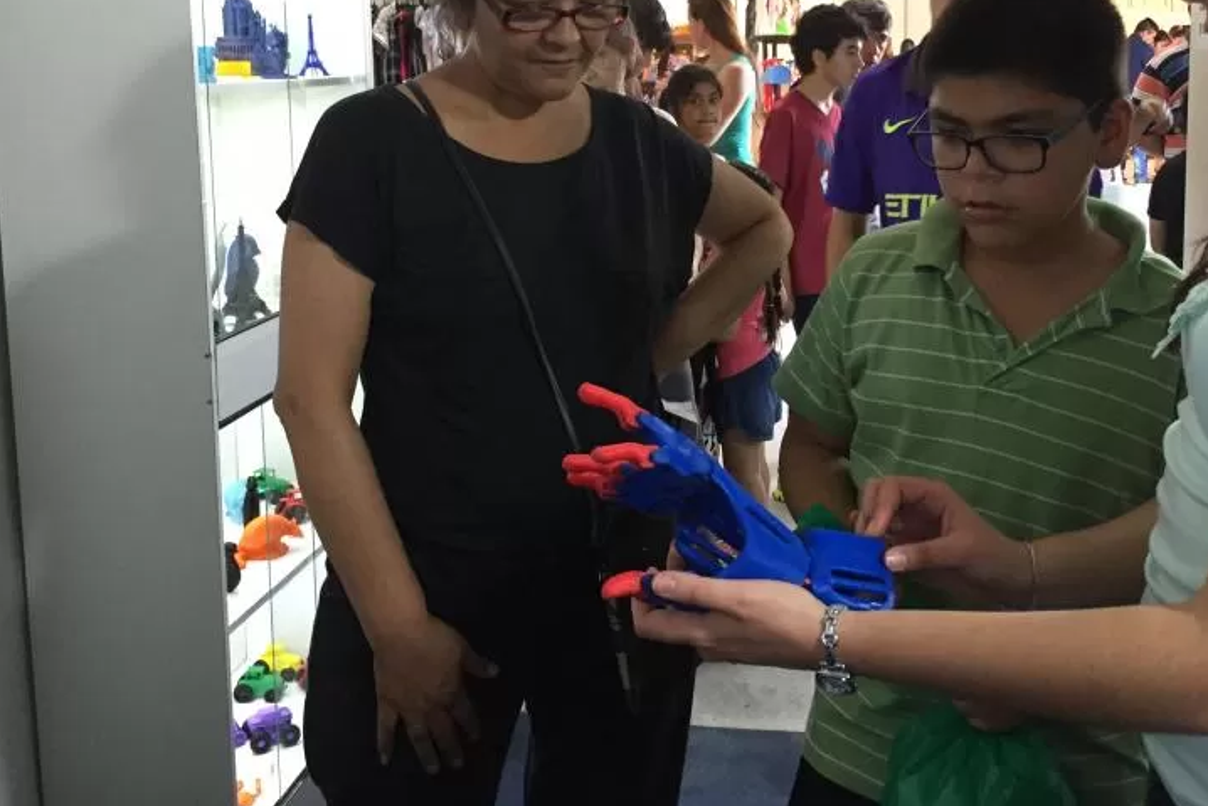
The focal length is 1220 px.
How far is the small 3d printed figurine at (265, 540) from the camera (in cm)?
236.9
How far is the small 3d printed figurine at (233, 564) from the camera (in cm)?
217.2
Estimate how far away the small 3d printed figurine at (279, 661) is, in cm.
243.4
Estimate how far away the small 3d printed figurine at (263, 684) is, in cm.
227.3
